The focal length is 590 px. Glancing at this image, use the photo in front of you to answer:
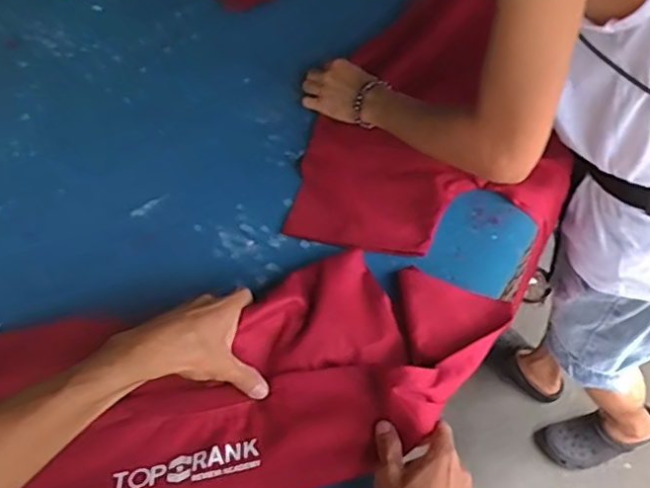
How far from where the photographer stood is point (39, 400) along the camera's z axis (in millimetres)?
479

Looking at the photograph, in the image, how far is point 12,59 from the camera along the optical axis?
0.96 meters

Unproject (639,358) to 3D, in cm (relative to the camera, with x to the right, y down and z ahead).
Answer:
(50.9, 18.5, 92.7)

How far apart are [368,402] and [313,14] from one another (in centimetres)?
70.3

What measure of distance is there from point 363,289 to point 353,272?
2.6 centimetres

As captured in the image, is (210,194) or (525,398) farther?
(525,398)

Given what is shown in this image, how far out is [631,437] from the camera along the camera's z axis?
127.8 centimetres

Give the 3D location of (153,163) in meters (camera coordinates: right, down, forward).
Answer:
(-0.223, -0.106, 0.786)

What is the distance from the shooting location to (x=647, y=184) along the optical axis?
0.65m

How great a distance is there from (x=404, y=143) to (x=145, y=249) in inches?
14.00

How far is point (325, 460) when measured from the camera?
568 millimetres

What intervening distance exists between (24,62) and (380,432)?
0.78m

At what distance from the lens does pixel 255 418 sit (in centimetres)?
59.7

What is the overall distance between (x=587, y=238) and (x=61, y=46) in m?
0.85

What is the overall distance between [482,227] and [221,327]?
33.3 centimetres

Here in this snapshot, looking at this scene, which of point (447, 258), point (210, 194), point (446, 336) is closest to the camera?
point (446, 336)

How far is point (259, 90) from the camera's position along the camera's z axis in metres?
0.87

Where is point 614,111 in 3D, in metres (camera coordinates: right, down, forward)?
(0.316, -0.145, 0.615)

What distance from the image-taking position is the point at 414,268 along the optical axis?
26.78 inches

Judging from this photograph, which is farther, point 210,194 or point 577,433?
point 577,433

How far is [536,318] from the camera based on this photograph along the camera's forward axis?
164.0 centimetres

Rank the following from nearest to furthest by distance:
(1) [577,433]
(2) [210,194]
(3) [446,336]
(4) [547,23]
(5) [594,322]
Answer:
(4) [547,23] < (3) [446,336] < (2) [210,194] < (5) [594,322] < (1) [577,433]

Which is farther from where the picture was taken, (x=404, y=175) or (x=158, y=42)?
(x=158, y=42)
